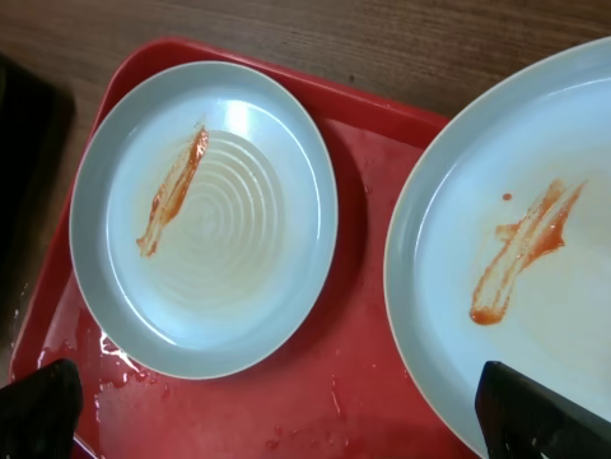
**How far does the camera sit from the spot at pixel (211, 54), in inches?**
9.7 inches

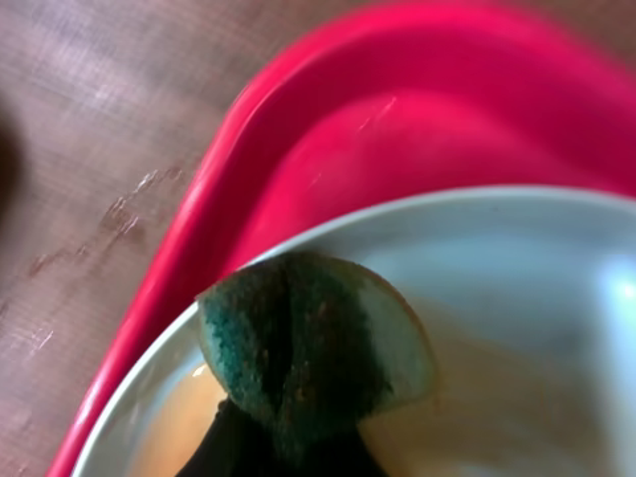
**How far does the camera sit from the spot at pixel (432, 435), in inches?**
4.1 inches

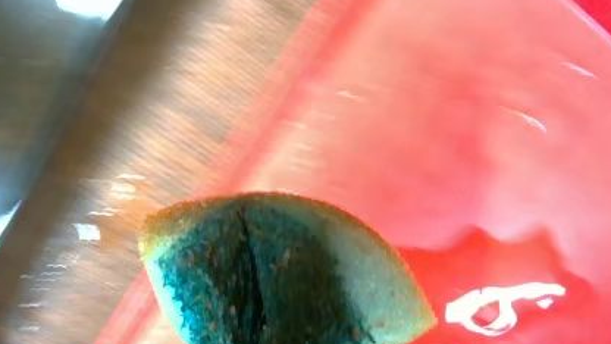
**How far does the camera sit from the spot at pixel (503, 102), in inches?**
7.7 inches

